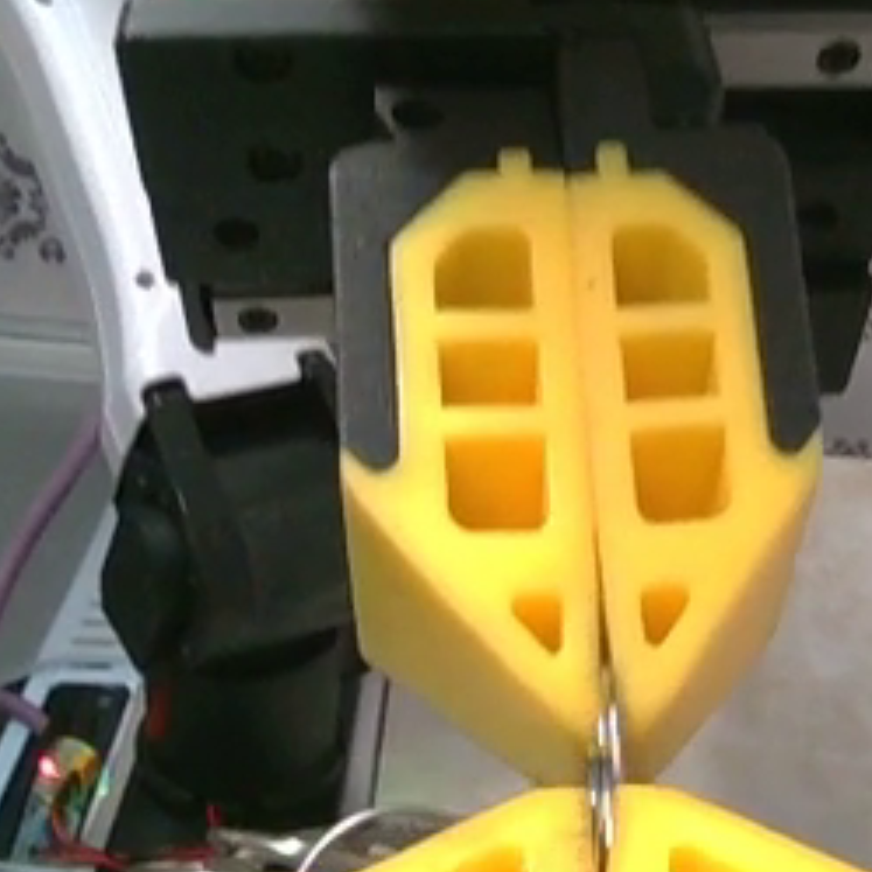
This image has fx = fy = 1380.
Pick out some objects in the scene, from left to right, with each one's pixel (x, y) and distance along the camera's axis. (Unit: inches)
yellow toy block: [474, 572]; 5.2 in
yellow toy block: [698, 520]; 5.8 in

